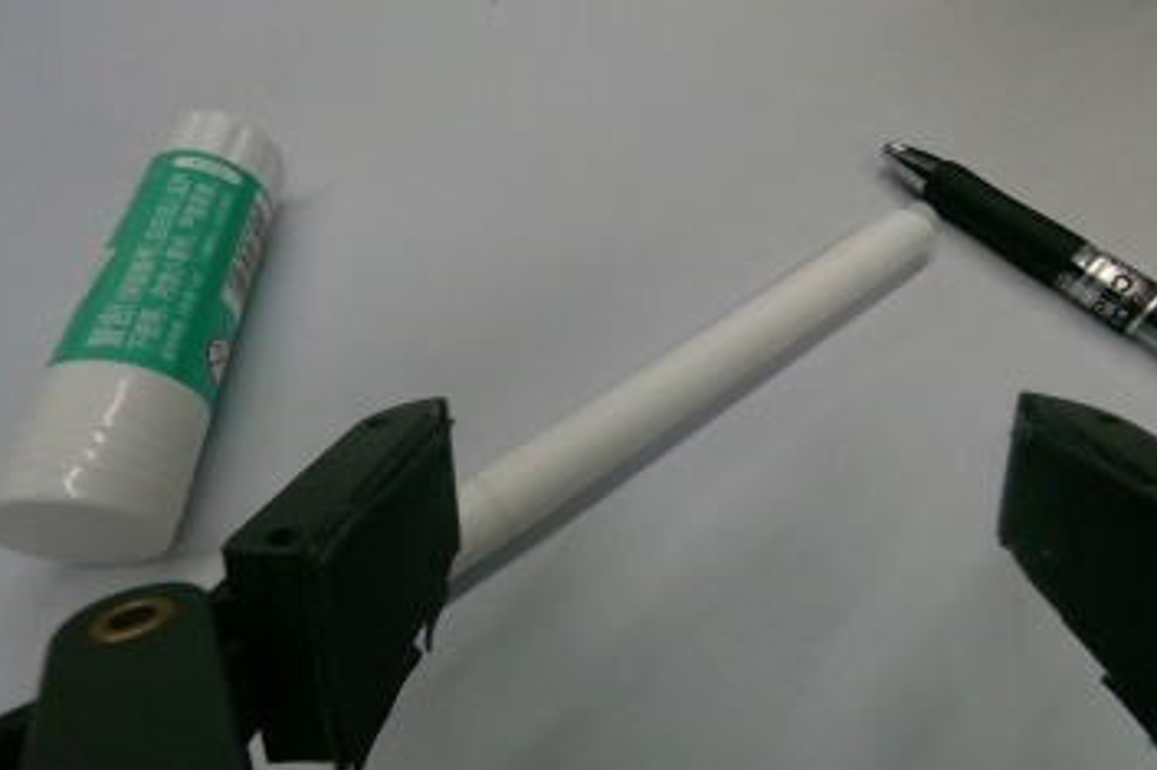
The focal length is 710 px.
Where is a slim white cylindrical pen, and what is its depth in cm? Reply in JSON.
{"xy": [712, 352], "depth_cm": 14.1}
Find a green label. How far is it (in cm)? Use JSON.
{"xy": [136, 342], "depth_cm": 12.1}
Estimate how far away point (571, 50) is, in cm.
21.8
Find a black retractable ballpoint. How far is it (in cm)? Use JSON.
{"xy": [1106, 286], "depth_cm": 15.5}
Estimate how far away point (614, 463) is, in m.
0.133
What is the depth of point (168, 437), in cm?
11.9
